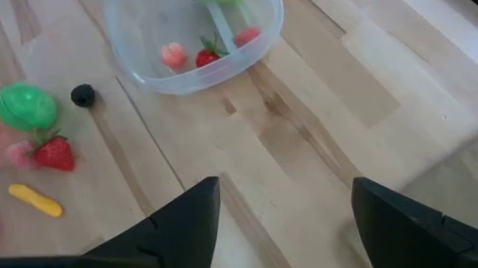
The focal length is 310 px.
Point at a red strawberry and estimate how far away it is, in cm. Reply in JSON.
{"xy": [53, 156], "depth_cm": 29.7}
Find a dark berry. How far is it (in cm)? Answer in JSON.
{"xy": [82, 92], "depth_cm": 32.5}
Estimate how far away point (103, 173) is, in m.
0.31
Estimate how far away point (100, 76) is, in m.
0.35
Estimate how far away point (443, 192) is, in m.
0.27
